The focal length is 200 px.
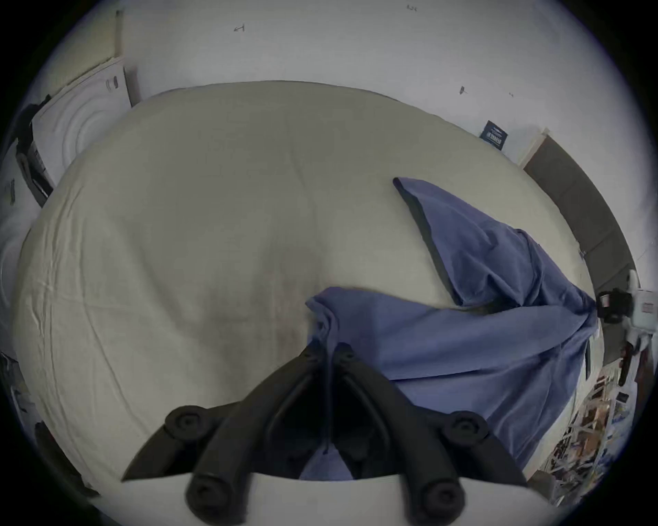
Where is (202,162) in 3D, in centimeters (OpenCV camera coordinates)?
(-16.6, -13.3, 20.0)

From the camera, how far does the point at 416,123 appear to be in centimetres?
43.5

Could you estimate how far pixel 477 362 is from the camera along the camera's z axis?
131 millimetres

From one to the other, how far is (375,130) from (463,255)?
0.981 ft

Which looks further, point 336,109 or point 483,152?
point 483,152

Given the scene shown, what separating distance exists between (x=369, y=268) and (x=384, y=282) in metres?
0.018

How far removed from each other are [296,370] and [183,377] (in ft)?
0.316

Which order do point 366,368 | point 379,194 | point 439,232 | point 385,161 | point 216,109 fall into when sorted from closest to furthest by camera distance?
point 366,368 < point 439,232 < point 379,194 < point 385,161 < point 216,109

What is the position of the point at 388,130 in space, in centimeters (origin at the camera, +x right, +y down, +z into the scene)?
(12.6, -28.3, 34.0)

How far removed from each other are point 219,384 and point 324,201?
186 millimetres

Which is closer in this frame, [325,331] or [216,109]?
[325,331]

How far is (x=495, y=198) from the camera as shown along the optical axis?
30.9 centimetres

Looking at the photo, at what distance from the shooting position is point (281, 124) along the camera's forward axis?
0.903 ft

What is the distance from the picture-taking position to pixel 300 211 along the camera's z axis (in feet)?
0.595

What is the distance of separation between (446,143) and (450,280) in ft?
1.478

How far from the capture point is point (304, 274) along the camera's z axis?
0.152m

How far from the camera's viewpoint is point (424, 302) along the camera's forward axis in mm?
156

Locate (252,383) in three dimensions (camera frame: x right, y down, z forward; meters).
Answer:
(-0.051, 0.080, 0.108)

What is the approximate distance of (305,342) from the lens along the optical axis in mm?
128

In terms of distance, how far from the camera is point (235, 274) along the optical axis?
0.464 ft

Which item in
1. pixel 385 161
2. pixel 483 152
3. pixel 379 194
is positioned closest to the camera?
pixel 379 194

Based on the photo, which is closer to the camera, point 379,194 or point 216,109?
point 379,194

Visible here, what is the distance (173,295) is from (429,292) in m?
0.220
